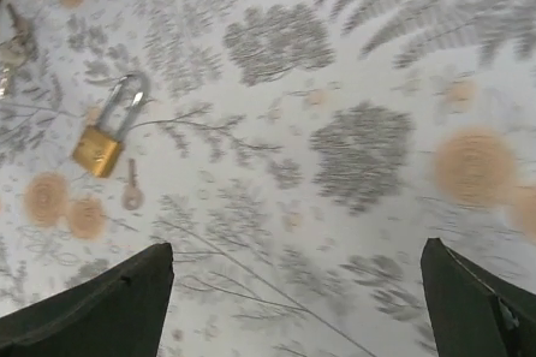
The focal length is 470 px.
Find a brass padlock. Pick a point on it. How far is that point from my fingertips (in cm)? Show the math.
Where the fingertips would meet: pixel (297, 253), depth: about 14.9 cm
Brass padlock: pixel (97, 152), depth: about 31.1 cm
Ahead = object depth - fingertip depth = 31.1 - 14.9 = 16.2 cm
Right of the fingertips: about -13.4 cm
Down from the fingertips: about -4.6 cm
Straight-line distance = sqrt(ahead^2 + right^2 + down^2) = sqrt(16.2^2 + (-13.4)^2 + (-4.6)^2) = 21.5 cm
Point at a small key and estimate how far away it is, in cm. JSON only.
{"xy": [131, 194], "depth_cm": 31.2}
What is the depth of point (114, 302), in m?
0.103
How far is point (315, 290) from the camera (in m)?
0.262
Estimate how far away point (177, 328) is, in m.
0.287
